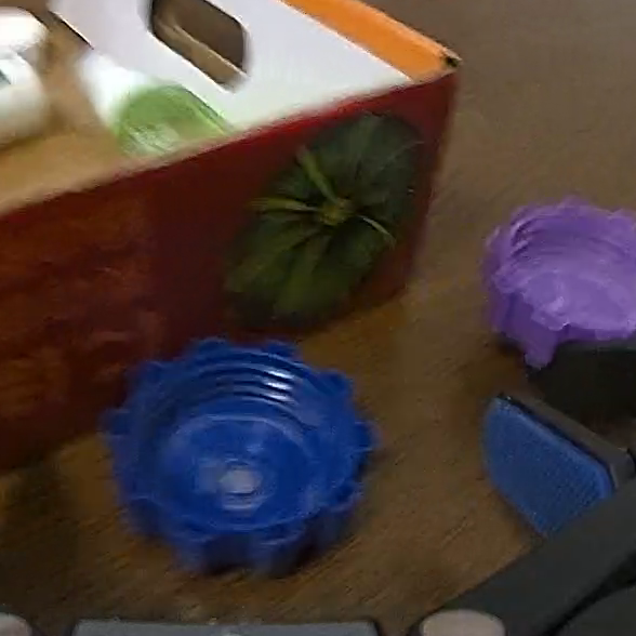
Prompt: the blue ridged plastic screw cap, width
Response: 5.1 centimeters

